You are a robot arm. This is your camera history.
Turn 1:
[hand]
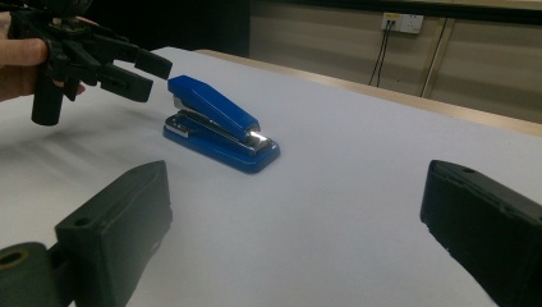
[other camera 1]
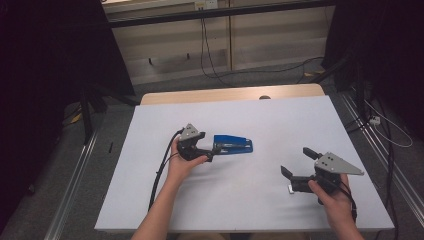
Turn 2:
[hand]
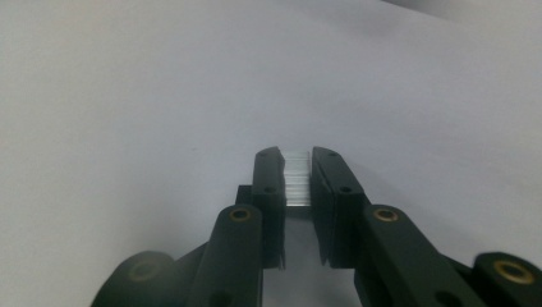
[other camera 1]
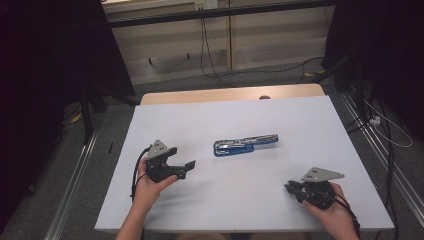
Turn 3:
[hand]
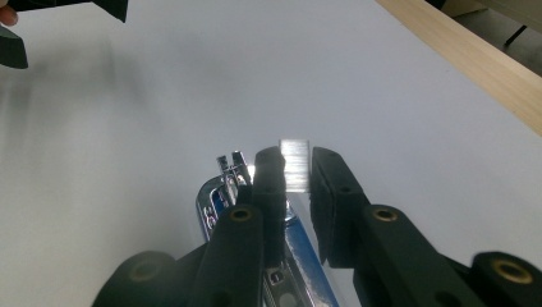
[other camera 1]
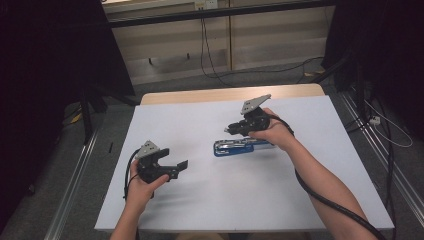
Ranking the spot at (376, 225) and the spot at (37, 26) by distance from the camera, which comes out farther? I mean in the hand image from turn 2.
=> spot at (37, 26)
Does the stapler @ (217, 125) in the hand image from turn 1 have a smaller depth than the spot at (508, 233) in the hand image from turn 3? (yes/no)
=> no
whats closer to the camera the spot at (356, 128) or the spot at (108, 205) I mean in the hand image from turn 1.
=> spot at (108, 205)
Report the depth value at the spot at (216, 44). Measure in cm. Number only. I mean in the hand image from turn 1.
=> 114.6
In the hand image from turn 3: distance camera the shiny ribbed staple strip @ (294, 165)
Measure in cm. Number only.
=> 9.7
